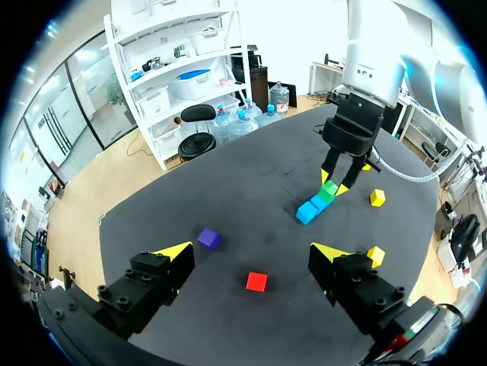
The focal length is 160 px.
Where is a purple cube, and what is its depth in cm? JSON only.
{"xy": [209, 239], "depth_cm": 27.8}
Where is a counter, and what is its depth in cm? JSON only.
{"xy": [229, 191], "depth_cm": 37.7}
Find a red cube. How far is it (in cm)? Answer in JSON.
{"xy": [256, 281], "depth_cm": 22.6}
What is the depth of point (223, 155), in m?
0.458
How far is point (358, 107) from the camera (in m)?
0.169
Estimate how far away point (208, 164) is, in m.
0.441
